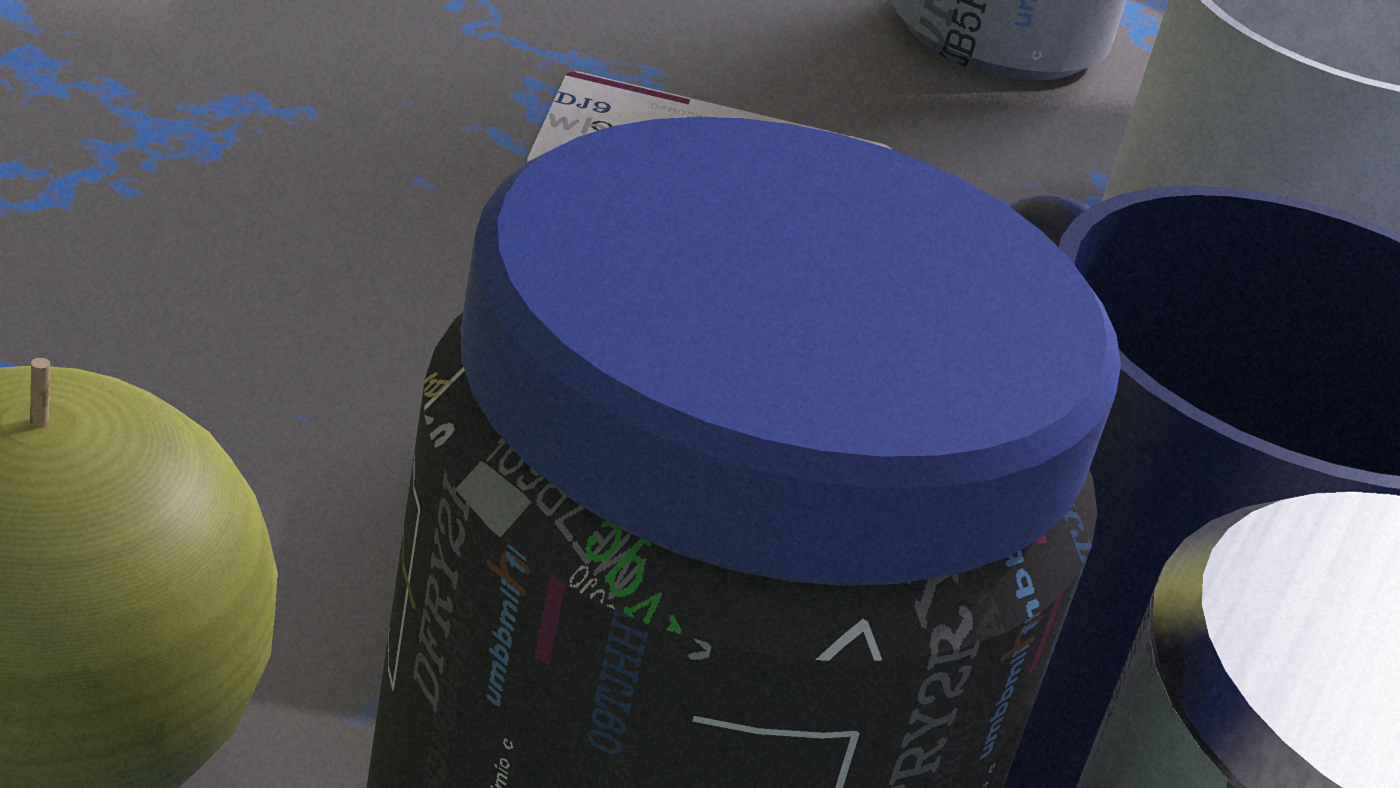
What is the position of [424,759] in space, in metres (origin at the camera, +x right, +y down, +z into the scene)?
(-0.029, 0.038, 0.231)

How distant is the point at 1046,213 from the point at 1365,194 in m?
0.127

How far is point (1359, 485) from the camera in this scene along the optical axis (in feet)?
0.987

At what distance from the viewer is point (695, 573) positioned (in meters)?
0.203

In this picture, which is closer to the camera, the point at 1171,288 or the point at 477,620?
the point at 477,620

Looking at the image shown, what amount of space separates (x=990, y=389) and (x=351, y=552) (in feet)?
0.697

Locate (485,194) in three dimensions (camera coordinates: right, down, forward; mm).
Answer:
(-50, -46, 511)

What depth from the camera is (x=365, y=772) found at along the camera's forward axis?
0.354 meters

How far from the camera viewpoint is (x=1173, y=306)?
376 mm

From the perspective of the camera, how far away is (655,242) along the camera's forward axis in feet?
0.716

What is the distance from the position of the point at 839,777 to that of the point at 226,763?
16.5cm

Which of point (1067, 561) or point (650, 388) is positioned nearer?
point (650, 388)

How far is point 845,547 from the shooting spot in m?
0.198

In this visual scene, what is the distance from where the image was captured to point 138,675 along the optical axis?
0.300 m

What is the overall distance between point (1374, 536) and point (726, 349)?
0.083 metres

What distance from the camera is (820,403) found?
0.200 meters

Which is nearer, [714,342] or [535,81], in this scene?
[714,342]
